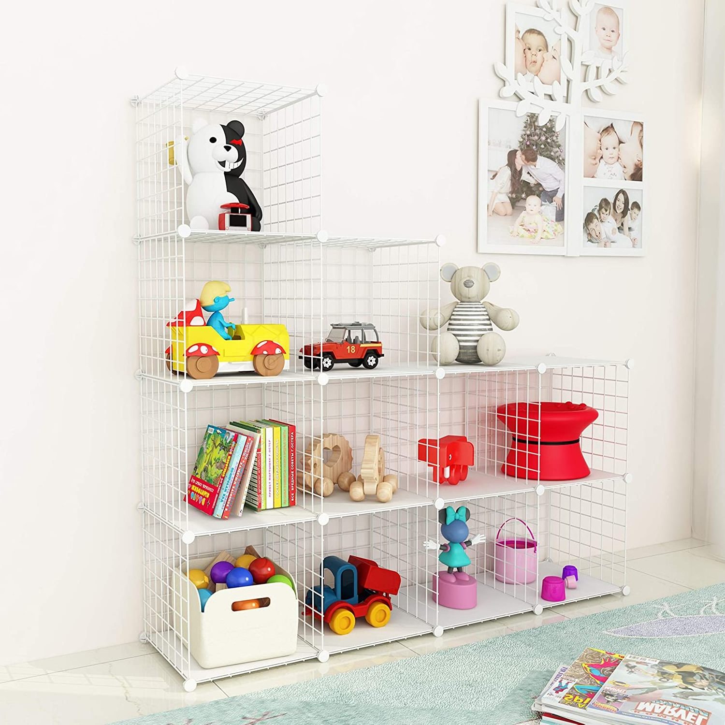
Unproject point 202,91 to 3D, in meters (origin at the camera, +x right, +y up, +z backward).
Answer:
(-0.47, 0.80, -2.43)

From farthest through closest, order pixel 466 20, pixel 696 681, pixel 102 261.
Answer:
pixel 466 20 > pixel 102 261 > pixel 696 681

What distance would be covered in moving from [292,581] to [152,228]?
44.3 inches

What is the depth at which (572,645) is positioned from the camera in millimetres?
2467

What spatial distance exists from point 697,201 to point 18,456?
2.91m

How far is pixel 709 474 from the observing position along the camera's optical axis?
3.54 metres

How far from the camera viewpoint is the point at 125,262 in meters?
2.44

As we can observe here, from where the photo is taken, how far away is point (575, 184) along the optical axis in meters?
3.21

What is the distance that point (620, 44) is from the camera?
10.9 feet

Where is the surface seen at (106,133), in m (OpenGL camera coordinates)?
(-0.74, 0.67, -2.40)

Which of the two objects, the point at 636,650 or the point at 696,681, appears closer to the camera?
the point at 696,681

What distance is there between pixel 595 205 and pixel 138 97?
5.94 feet

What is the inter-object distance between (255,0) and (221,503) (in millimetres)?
1546

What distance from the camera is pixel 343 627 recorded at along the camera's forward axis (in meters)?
2.51

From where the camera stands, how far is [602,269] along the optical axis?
337 cm

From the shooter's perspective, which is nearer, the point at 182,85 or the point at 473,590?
the point at 182,85

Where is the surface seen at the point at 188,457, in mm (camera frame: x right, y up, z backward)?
(-543, -298, -2582)

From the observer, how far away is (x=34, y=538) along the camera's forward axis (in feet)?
7.76

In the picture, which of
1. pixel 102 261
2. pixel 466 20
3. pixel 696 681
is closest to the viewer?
pixel 696 681

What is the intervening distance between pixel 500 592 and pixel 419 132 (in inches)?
64.6

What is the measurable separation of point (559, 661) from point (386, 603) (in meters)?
0.55

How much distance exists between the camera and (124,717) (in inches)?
80.8

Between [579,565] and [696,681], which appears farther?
[579,565]
